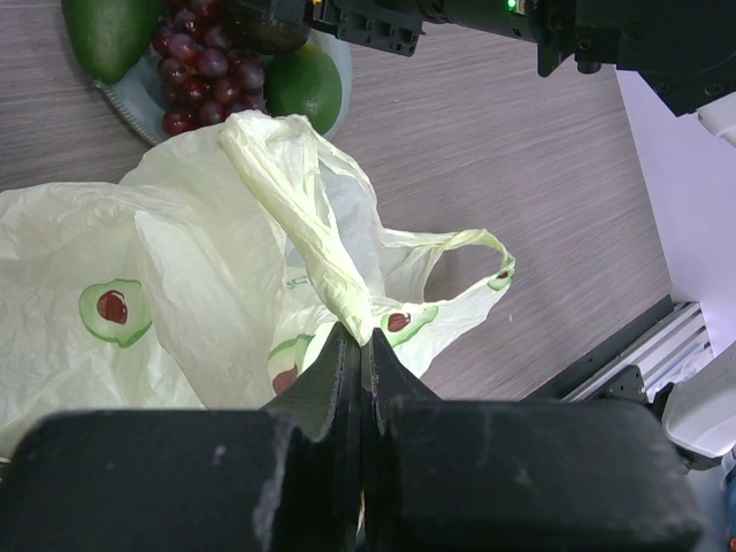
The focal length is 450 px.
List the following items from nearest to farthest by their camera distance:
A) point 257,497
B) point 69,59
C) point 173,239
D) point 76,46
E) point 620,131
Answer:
point 257,497
point 173,239
point 76,46
point 69,59
point 620,131

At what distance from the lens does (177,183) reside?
25.1 centimetres

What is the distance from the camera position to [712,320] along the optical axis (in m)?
0.741

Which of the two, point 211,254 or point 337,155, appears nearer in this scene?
point 211,254

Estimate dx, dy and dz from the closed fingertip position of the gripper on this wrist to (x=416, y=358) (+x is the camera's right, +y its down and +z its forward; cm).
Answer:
(4.5, 5.2, 25.1)

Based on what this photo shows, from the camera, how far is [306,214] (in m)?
0.137

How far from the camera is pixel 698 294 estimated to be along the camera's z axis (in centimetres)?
74.0

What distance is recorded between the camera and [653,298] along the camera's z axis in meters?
0.687

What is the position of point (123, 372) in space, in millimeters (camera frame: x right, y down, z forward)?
(-145, 55, 265)

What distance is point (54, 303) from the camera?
253 mm

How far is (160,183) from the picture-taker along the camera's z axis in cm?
25.8

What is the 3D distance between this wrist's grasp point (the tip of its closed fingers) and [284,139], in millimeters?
71

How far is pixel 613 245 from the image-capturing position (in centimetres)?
64.2

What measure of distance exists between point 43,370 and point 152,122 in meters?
0.197

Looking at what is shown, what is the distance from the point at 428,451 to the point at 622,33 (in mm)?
199

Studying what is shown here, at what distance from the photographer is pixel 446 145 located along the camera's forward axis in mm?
505

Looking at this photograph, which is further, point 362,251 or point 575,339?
point 575,339

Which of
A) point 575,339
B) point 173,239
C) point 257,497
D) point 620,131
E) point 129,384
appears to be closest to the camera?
point 257,497

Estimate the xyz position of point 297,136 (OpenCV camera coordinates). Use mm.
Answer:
(-26, -51, 161)

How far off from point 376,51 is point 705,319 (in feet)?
2.269

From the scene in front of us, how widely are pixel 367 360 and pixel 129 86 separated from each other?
337 mm

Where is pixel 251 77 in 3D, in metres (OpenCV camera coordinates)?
(-0.086, -0.147, 0.329)

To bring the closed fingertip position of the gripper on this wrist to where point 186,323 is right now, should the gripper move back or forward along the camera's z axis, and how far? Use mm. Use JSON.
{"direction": "forward", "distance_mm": 72}

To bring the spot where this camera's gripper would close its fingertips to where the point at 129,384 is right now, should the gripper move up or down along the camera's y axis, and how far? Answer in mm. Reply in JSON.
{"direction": "down", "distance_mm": 45}

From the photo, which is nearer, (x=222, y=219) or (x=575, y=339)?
(x=222, y=219)

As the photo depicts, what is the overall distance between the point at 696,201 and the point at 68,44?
2.667 ft

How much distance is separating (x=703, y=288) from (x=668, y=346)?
0.425ft
